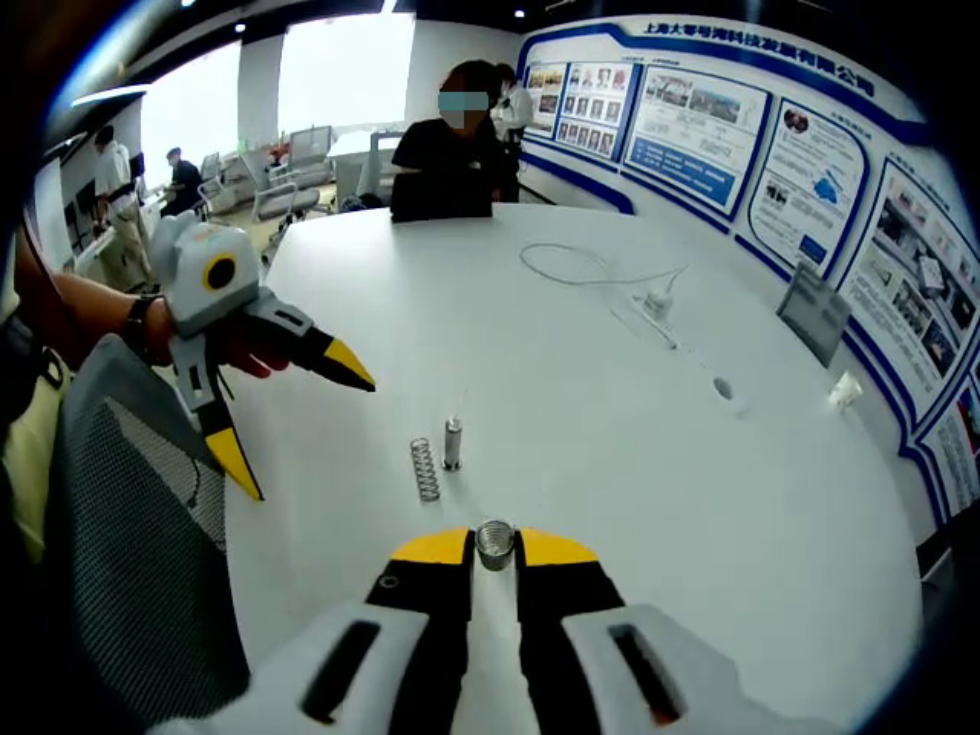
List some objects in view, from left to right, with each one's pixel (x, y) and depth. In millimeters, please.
- gray office chair: [285, 198], 1644 mm
- gray office chair: [308, 166], 2102 mm
- gray office chair: [377, 173], 1305 mm
- metal spring: [426, 476], 245 mm
- black laptop: [460, 193], 605 mm
- white power strip: [653, 308], 455 mm

